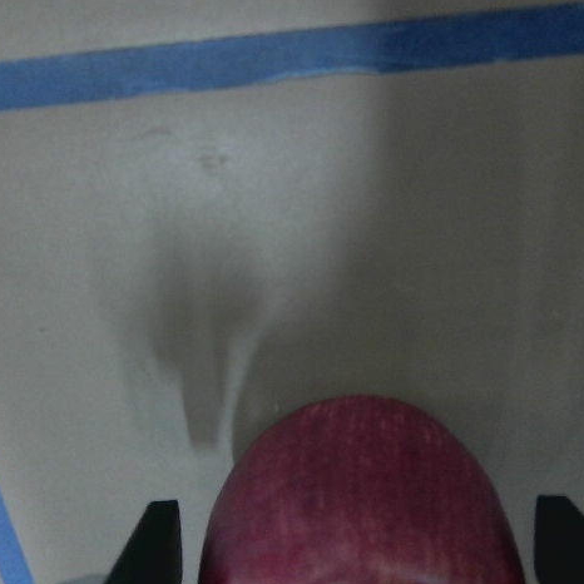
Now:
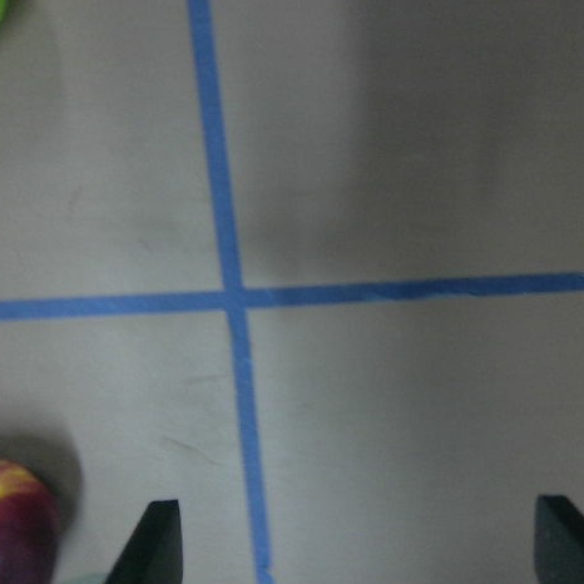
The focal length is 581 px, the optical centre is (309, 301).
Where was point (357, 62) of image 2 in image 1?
out of view
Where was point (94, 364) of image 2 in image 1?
out of view
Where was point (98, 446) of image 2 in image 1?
out of view
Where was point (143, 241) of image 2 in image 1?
out of view
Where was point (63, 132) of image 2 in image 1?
out of view
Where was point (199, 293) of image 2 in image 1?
out of view
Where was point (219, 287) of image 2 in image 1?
out of view
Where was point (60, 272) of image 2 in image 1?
out of view
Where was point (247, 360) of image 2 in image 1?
out of view
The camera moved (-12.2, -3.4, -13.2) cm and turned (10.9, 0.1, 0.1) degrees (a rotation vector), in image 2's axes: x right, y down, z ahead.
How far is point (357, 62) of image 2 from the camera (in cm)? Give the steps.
In image 1: out of view, so can't triangulate
Depth ≈ 24.0 cm
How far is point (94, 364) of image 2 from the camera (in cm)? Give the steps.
In image 1: out of view, so can't triangulate
Depth ≈ 26.9 cm
